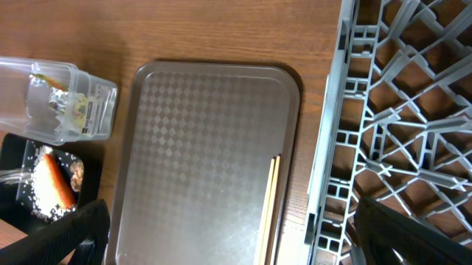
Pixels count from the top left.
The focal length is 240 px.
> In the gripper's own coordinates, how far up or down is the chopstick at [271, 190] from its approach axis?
down 144 millimeters
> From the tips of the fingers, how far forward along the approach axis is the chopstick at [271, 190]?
201 millimeters
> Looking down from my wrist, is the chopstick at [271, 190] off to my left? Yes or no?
no
